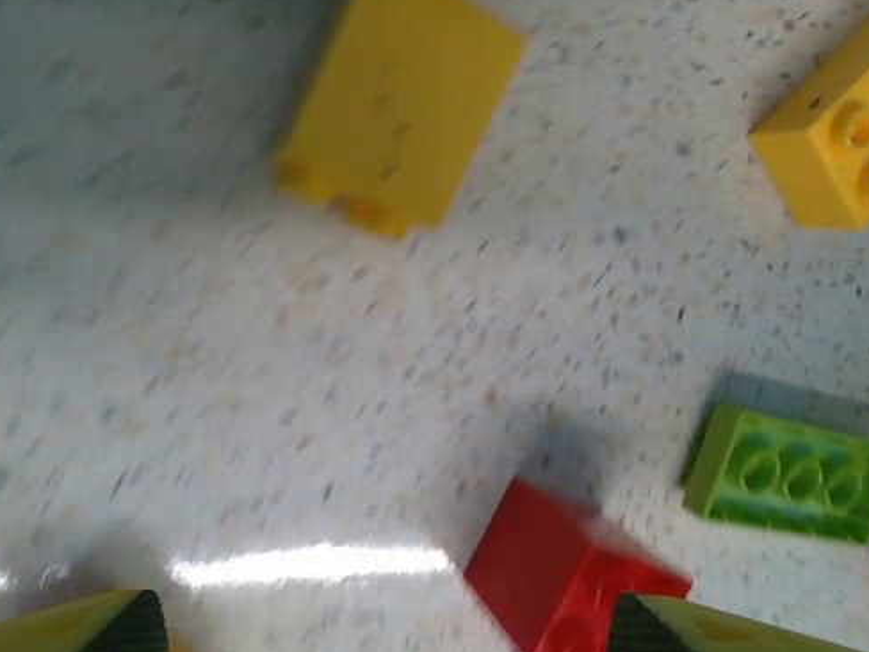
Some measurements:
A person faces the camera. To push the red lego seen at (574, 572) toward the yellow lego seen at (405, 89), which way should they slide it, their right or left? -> right
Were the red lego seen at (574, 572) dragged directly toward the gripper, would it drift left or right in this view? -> left
